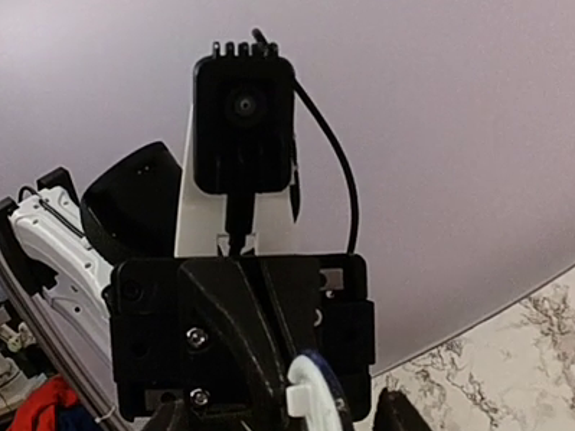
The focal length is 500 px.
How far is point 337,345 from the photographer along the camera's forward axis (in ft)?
0.62

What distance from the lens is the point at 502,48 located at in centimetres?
60.4

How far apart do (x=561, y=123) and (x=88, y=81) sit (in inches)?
26.21

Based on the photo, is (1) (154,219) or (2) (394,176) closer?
(1) (154,219)

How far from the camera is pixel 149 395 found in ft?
0.59

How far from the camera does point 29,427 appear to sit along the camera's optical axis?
752 mm

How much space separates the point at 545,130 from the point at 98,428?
86.0cm

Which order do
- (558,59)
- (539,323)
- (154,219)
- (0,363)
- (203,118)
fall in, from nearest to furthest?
1. (203,118)
2. (154,219)
3. (539,323)
4. (558,59)
5. (0,363)

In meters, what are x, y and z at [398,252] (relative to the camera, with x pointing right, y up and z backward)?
(0.153, -0.053, -0.675)

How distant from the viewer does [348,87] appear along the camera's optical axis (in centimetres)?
62.1

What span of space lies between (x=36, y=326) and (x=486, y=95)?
0.74 m

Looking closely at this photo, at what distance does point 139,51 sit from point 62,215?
0.973 ft

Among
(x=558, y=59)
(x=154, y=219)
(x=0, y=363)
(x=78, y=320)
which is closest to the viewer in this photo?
(x=154, y=219)

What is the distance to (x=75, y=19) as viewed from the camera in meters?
0.60

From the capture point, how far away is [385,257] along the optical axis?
678 millimetres

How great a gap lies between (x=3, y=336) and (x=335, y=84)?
1136 mm

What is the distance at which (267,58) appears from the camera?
165mm

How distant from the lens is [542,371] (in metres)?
0.47

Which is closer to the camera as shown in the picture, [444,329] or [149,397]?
[149,397]

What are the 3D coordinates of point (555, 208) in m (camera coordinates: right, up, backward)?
(0.393, 0.004, -0.658)

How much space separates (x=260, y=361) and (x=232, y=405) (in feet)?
0.17

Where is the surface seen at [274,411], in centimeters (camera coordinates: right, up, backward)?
(-0.3, -4.4, -10.6)

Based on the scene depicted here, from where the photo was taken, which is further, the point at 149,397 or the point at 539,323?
the point at 539,323
